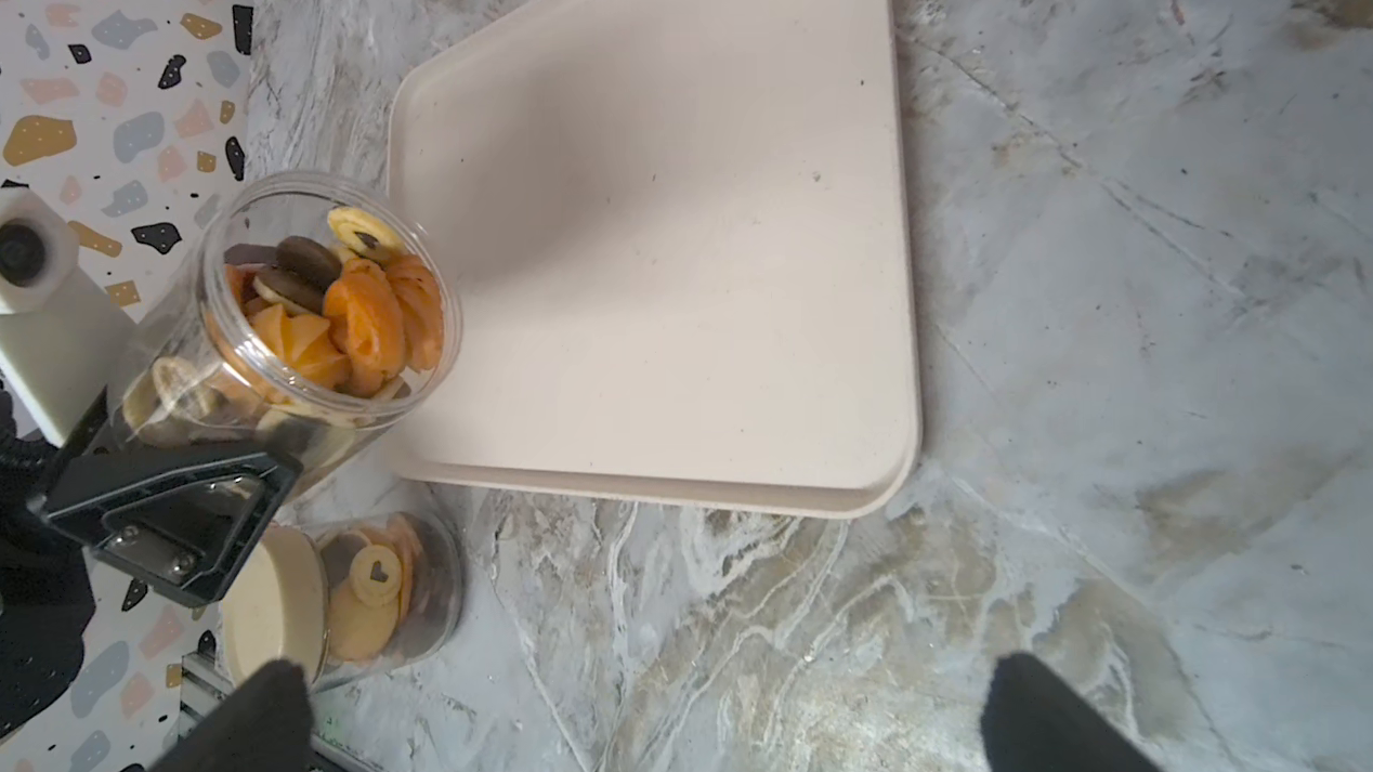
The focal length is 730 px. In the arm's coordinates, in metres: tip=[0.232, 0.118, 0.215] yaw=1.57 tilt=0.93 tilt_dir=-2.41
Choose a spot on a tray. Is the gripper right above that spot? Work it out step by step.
Tray: pixel (646, 153)
Where the gripper would land: (1059, 534)
Error right in the picture ~ -0.174 m
Error up in the picture ~ 0.161 m
Picture right, in the arm's axes = (cos(yaw), sin(yaw)) = (cos(1.57), sin(1.57)) = (0.001, 1.000)
Picture up, in the arm's axes = (-sin(yaw), cos(yaw)) = (-1.000, 0.001)
Move = error right * picture right + error up * picture up = -0.174 * (0.001, 1.000) + 0.161 * (-1.000, 0.001) = (-0.161, -0.174) m
New position = tip + move = (0.232, 0.118) + (-0.161, -0.174) = (0.071, -0.056) m
Distance to move = sqrt((-0.161)**2 + (-0.174)**2) = 0.237 m
Lined up (within 0.02 m)? 0.237 >= 0.02, so no
